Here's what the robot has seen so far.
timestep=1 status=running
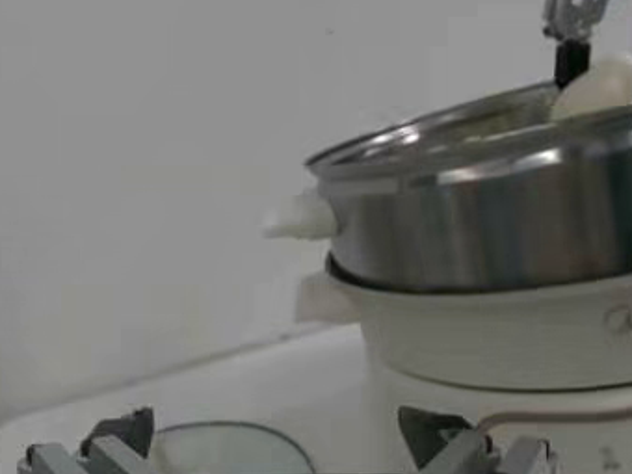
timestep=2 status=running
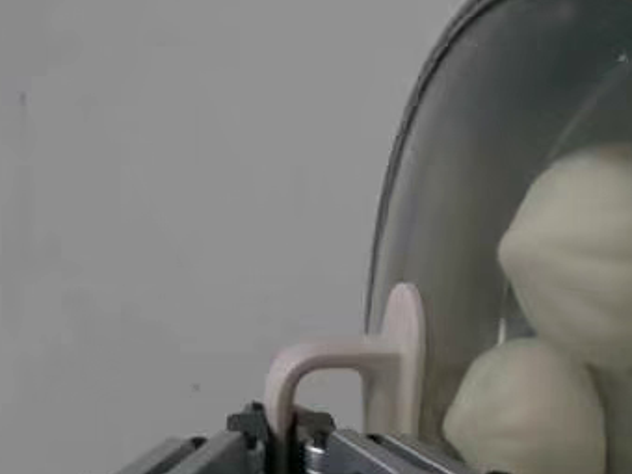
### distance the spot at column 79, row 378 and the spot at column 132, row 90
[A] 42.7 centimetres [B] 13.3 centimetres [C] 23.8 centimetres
C

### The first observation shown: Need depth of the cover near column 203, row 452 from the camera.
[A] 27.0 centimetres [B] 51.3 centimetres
B

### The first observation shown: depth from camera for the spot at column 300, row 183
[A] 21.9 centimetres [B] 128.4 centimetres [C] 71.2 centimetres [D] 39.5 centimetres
C

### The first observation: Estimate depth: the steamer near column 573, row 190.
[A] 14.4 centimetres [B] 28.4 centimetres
B

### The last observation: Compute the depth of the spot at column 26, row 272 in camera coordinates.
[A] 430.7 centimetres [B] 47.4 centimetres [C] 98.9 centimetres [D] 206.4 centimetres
B

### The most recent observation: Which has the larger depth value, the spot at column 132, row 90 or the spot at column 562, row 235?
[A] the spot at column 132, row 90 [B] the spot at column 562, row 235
A

